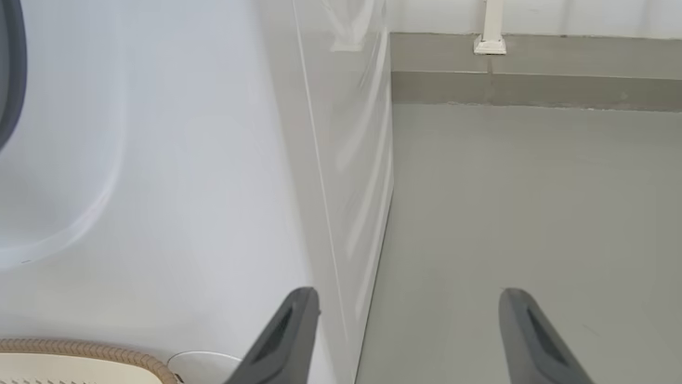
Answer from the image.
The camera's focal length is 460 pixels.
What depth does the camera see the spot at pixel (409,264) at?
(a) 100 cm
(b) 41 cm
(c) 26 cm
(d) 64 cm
(d)
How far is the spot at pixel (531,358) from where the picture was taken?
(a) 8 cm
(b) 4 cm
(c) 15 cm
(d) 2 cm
(a)
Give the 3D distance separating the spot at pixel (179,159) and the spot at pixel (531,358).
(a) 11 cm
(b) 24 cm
(b)
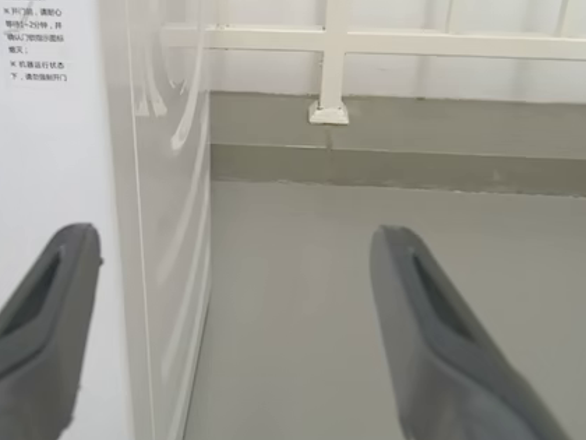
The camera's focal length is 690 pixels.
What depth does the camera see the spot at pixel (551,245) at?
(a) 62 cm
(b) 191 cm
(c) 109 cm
(c)
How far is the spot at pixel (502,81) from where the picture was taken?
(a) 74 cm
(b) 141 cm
(b)
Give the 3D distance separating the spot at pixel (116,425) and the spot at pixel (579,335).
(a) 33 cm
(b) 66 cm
(b)
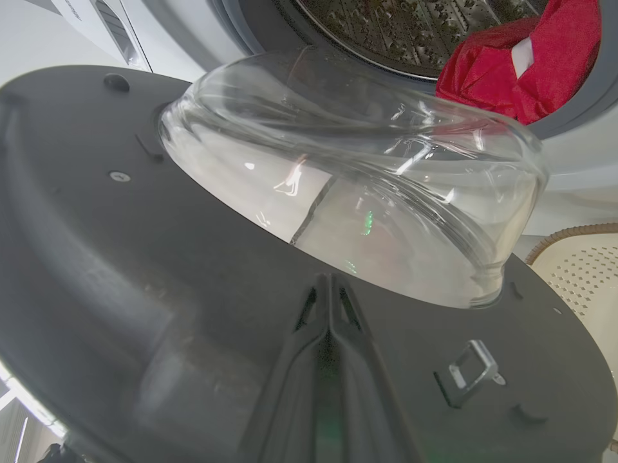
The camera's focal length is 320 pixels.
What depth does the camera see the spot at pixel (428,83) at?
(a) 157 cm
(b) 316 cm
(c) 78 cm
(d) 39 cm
(d)
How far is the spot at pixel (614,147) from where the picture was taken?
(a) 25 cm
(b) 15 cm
(a)
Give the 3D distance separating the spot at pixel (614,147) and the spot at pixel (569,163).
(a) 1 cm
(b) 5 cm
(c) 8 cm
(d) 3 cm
(b)
